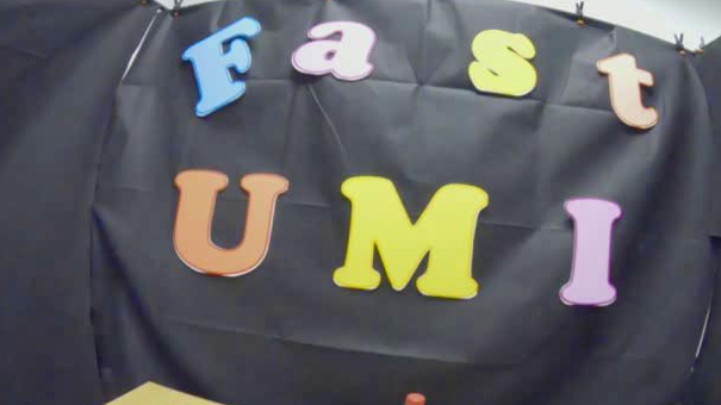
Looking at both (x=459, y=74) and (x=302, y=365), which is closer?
(x=302, y=365)

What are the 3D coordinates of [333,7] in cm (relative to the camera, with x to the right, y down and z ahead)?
(-8.9, -70.9, 105.2)

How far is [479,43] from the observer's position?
97.1 centimetres

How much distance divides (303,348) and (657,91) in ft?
4.431

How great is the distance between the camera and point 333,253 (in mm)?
942

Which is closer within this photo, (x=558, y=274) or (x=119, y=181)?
(x=558, y=274)

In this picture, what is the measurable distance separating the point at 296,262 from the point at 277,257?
0.168 ft

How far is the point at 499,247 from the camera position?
0.891 metres

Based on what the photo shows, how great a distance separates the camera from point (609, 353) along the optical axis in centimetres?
79.4

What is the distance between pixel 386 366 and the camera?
872 mm

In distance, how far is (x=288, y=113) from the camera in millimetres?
1005

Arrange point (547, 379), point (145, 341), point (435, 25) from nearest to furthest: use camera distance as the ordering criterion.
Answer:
point (547, 379), point (145, 341), point (435, 25)

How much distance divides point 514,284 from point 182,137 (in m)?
1.006

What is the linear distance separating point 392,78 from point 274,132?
35.6 cm

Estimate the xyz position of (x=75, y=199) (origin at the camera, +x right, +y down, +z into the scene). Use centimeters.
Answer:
(-80.9, -4.8, 87.1)

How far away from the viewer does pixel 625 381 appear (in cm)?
75.9

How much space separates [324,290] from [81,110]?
942mm

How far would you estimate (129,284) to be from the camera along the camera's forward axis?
0.901 meters

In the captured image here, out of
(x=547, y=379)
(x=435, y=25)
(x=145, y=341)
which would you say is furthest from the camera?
(x=435, y=25)

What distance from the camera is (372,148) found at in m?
0.965

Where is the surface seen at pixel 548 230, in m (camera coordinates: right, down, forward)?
(0.468, 0.067, 0.875)

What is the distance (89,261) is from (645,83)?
1752 mm
